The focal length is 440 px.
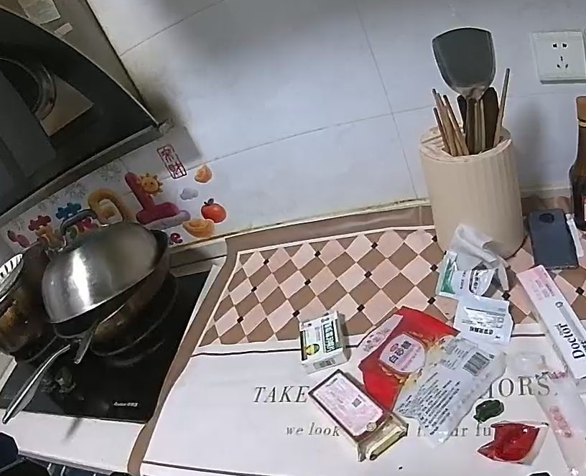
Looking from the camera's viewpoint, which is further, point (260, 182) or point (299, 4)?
point (260, 182)

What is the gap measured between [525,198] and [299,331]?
48.7 cm

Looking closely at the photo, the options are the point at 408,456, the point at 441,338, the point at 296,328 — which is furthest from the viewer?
the point at 296,328

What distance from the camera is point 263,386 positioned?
25.69 inches

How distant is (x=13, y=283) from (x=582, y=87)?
122.2cm

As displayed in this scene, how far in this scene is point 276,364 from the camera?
0.68m

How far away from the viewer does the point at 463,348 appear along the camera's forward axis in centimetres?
54.1

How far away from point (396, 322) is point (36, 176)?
85.0 centimetres

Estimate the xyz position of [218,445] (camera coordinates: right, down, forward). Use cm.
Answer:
(-11.4, 29.7, 59.0)

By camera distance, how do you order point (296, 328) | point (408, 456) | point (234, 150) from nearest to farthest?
point (408, 456), point (296, 328), point (234, 150)

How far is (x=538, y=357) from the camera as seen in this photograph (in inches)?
19.68

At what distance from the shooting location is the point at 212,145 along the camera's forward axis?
88.3 centimetres

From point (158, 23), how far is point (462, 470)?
860 mm

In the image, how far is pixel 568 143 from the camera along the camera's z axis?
665 millimetres

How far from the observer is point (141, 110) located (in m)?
0.75

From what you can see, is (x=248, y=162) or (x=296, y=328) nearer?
(x=296, y=328)

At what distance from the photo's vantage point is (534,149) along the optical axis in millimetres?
700

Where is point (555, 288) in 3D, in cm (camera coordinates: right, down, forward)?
(36.5, 5.4, 54.0)

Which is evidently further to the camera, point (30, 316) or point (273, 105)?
point (30, 316)

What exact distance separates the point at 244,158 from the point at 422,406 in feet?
1.94

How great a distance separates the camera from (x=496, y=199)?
61.9cm

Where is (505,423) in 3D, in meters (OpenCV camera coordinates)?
(0.247, 0.205, 0.437)

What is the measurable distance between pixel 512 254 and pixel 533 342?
193 millimetres
